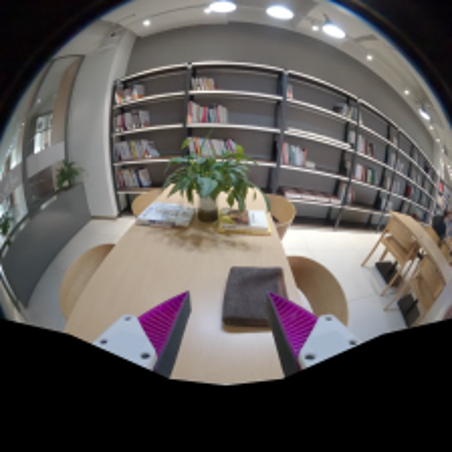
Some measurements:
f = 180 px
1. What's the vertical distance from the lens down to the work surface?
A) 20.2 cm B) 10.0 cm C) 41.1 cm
C
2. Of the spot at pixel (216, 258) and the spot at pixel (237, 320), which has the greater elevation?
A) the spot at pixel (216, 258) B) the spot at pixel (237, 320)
B
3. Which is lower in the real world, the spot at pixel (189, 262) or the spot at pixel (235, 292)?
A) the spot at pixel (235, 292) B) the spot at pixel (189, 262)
B
